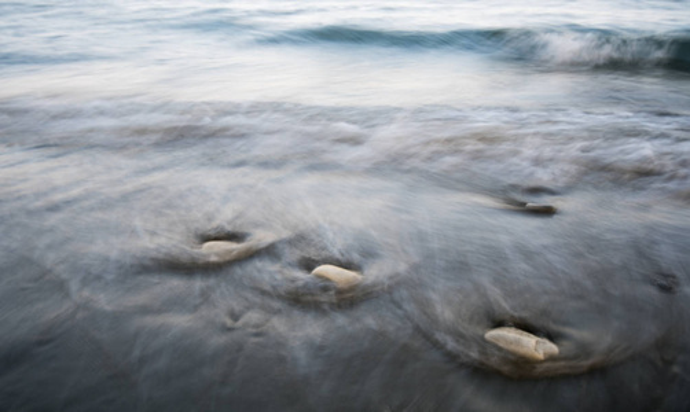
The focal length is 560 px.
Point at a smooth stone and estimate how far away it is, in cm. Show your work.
Position in the image: (522, 344)
Endpoints: (484, 334), (557, 355)
Apparent size = √((557 - 484)² + (355 - 334)²) = 76 px
Physical size ≈ 15.0 cm
Depth = focal length · physical size / apparent size = 560 · 15.0 / 76 = 110.5 cm
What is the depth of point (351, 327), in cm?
119.0
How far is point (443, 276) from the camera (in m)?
1.36
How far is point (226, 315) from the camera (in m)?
1.23
